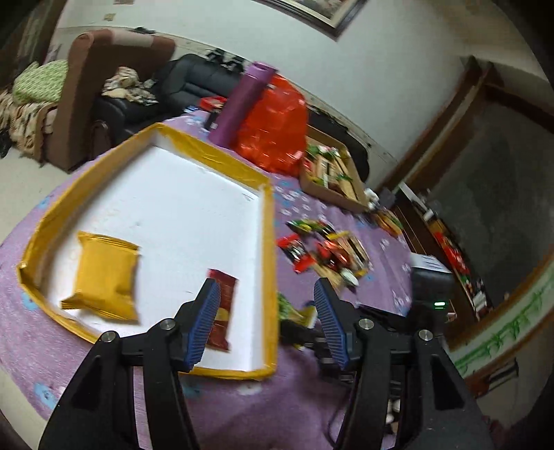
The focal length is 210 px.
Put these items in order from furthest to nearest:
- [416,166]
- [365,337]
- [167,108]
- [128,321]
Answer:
[416,166] > [167,108] > [128,321] > [365,337]

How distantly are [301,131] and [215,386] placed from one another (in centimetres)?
50.2

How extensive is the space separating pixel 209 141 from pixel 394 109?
71.50 inches

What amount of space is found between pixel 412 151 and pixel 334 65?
96.2 cm

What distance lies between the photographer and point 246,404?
0.447 feet

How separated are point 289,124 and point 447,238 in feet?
3.892

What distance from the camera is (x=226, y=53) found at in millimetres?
1237

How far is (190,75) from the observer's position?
1.159 m

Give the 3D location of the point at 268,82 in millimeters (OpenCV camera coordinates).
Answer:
(4, -307, 377)

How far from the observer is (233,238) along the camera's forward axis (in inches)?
10.81

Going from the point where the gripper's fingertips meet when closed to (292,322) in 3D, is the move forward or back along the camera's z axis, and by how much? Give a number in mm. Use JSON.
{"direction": "forward", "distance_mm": 45}

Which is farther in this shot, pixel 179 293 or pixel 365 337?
pixel 179 293

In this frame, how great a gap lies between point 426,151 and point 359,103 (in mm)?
706

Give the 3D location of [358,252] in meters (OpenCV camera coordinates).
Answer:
(0.184, 0.050, 0.397)

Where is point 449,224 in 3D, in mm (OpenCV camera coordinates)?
(1303, -21, 1108)

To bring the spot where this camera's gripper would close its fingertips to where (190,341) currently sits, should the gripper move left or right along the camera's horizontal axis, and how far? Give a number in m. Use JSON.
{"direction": "left", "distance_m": 0.029}

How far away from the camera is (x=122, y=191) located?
21.4 cm

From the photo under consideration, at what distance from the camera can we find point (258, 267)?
25.4 cm

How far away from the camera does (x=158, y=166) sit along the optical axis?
28.1 centimetres

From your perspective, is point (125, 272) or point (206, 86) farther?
point (206, 86)

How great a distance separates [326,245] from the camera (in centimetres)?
33.8

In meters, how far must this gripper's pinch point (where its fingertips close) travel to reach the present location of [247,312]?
0.098

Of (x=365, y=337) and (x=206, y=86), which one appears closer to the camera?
(x=365, y=337)

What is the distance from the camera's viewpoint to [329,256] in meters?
0.318

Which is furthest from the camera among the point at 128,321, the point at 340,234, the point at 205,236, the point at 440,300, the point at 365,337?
the point at 340,234

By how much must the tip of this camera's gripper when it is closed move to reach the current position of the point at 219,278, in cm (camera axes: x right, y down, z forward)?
(-4.9, 1.8, 8.4)

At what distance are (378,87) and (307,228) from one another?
177.0 cm
